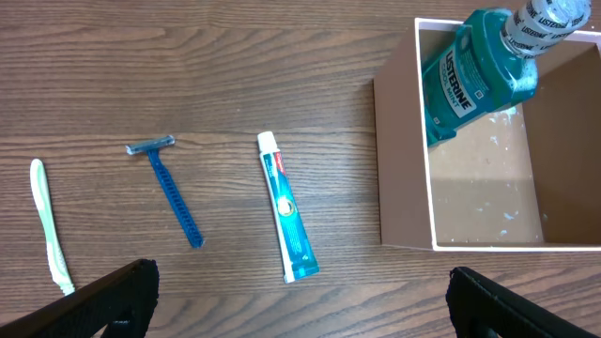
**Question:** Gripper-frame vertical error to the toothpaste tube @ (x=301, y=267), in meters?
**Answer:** The gripper should go 0.136 m down.

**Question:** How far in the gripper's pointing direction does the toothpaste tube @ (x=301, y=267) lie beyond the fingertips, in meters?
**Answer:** About 0.146 m, forward only.

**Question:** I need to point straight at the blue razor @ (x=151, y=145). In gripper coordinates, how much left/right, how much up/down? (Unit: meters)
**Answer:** Go 0.143 m left and 0.035 m down.

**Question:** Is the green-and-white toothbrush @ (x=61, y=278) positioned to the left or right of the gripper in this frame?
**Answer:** Left.

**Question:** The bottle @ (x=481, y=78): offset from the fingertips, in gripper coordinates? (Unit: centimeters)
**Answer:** Shift 13.2 cm right, 3.5 cm up and 15.8 cm forward.

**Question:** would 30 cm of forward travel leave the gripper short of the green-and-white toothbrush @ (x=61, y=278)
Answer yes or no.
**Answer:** No.

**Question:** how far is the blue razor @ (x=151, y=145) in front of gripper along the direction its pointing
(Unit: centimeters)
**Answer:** Something like 20.0 cm.

